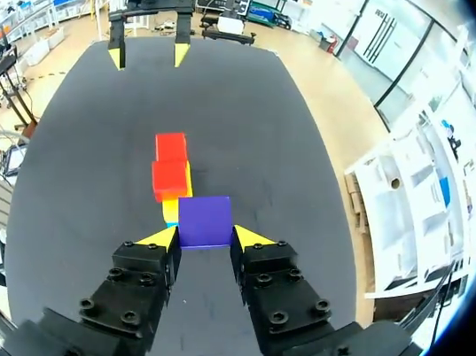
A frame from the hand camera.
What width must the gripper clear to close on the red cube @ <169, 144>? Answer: about 0.029 m
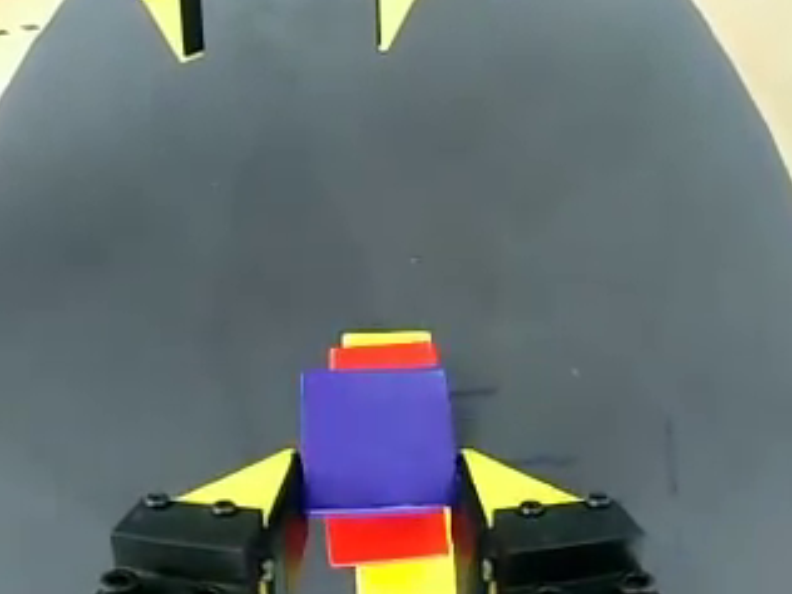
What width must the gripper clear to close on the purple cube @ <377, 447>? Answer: about 0.029 m
